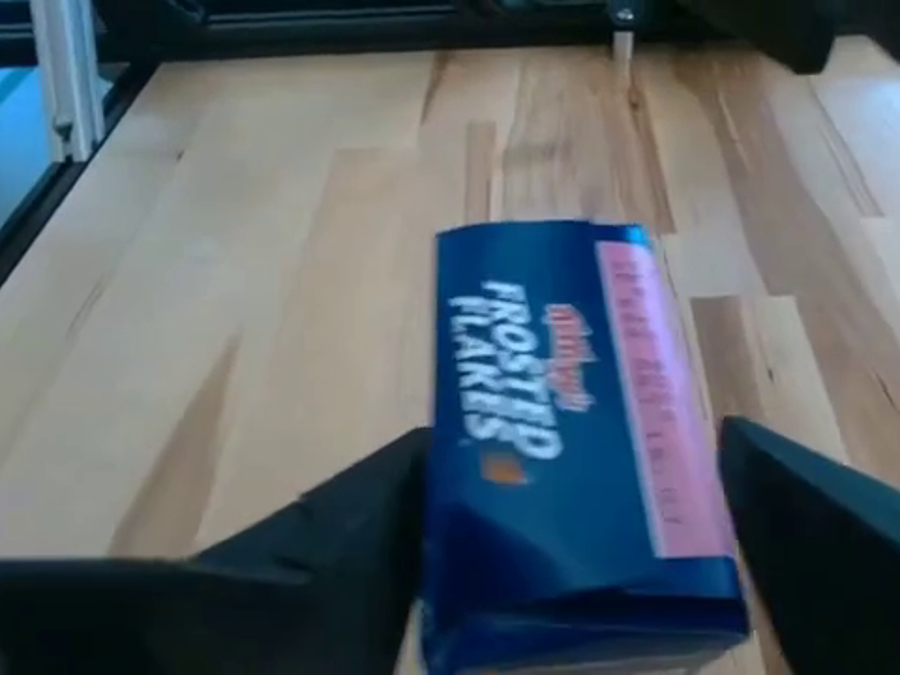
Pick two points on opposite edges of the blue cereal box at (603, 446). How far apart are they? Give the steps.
Real size ≈ 3.8 cm
Opposite edges: (434, 448), (711, 446)
Size in pixels = √((711 − 434)² + (448 − 446)²) = 277 px
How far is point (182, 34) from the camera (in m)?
0.39
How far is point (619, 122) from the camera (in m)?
0.34
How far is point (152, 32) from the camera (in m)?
0.39
